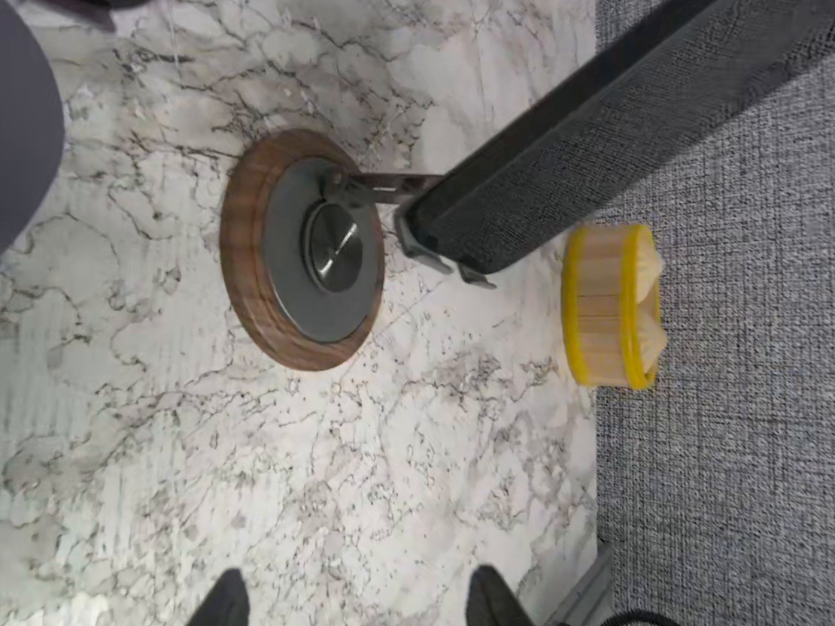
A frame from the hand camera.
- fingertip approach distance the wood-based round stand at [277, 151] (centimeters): 13.1
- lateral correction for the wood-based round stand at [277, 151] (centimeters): 2.7 to the left
